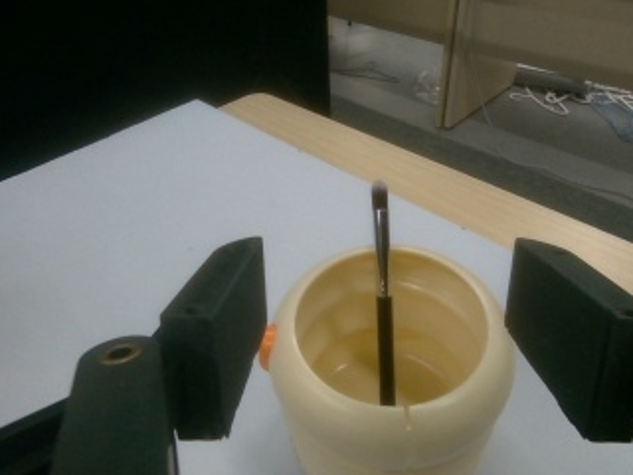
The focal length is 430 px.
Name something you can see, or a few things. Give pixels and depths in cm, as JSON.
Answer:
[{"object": "slim black makeup brush", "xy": [384, 297], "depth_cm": 20.1}]

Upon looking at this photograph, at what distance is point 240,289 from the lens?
0.09m

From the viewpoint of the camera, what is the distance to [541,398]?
0.24 meters

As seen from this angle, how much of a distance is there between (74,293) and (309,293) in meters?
0.23

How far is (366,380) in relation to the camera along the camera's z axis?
0.25 meters

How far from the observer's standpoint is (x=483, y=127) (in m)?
1.81

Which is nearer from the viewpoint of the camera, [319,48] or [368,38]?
[319,48]

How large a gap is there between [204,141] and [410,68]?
206.0 centimetres

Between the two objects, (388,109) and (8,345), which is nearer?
(8,345)

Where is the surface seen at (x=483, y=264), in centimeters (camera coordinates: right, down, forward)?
(13.1, 2.1, 32.9)

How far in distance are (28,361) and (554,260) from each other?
330 mm

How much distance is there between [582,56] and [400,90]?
0.92m

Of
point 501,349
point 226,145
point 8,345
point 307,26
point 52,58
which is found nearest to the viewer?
point 501,349

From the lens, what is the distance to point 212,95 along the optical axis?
1.03m

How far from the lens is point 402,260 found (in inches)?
8.30

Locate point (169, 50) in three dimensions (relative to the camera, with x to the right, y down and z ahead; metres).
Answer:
(-0.297, -0.379, 0.892)

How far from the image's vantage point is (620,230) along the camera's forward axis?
4.332ft

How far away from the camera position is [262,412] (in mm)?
257
